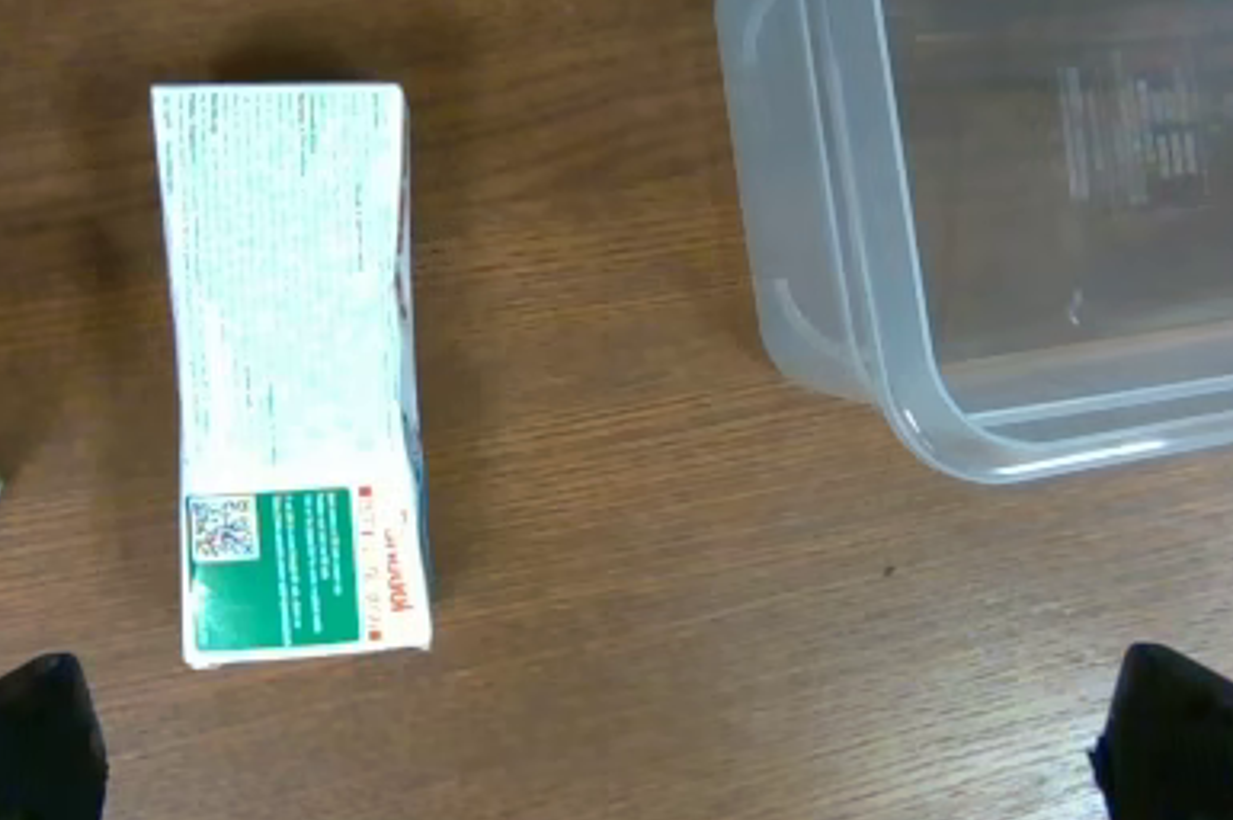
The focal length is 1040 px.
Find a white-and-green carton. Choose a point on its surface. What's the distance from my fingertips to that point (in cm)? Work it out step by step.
Where the fingertips would meet: pixel (602, 707), depth ~ 9.5 cm
White-and-green carton: pixel (283, 155), depth ~ 21.3 cm
Ahead = object depth - fingertip depth = 21.3 - 9.5 = 11.8 cm
Right of the fingertips ~ -6.7 cm
Down from the fingertips ~ -7.2 cm
Distance = sqrt(ahead**2 + right**2 + down**2) = sqrt(11.8**2 + (-6.7)**2 + (-7.2)**2) = 15.4 cm
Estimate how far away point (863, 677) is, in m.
0.266
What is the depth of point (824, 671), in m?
0.264
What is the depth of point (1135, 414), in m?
0.171
